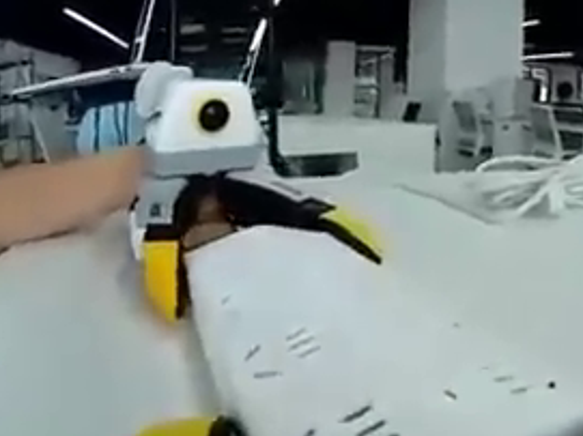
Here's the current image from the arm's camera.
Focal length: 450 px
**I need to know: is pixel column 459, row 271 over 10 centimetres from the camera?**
yes

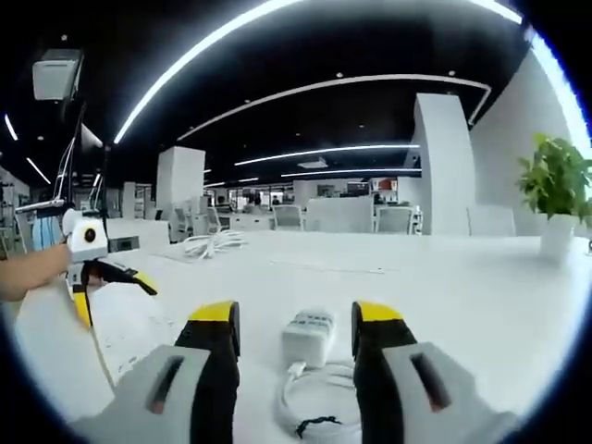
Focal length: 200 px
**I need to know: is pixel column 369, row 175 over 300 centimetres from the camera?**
yes

